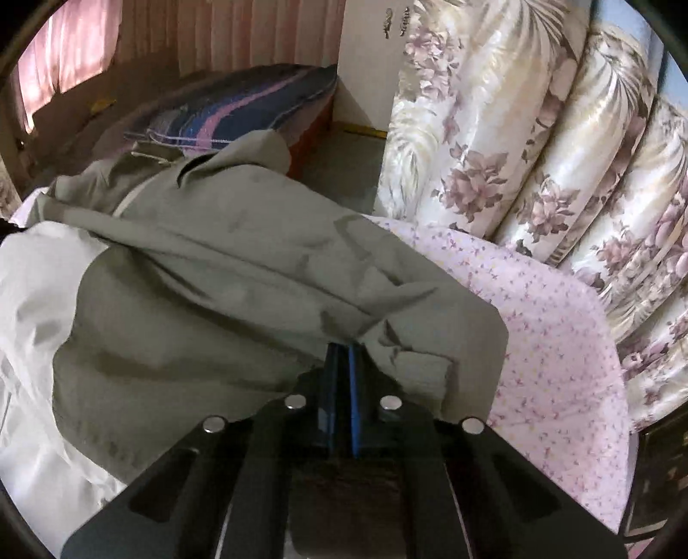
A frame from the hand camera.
Next: the spot at pixel (230, 165) or the spot at pixel (197, 318), which is closer to the camera? Return JSON. Answer: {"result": "spot at pixel (197, 318)"}
Next: the spot at pixel (177, 297) or the spot at pixel (489, 268), which is closer to the camera? Return JSON. Answer: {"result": "spot at pixel (177, 297)"}
Next: the spot at pixel (256, 170) or the spot at pixel (236, 378), which is closer to the camera? Return JSON. Answer: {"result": "spot at pixel (236, 378)"}
What distance separates the flowered curtains located at (538, 151) from the camera? [cm] Round it. Return JSON. Answer: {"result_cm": 15}
Where along the depth axis is the spot at pixel (456, 223), counting from the camera? [cm] Round it. Return JSON. Answer: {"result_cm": 20}
I'd like to know the distance between the spot at pixel (256, 170) and the flowered curtains located at (538, 151). [cm] Round it. Return JSON. Answer: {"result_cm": 22}
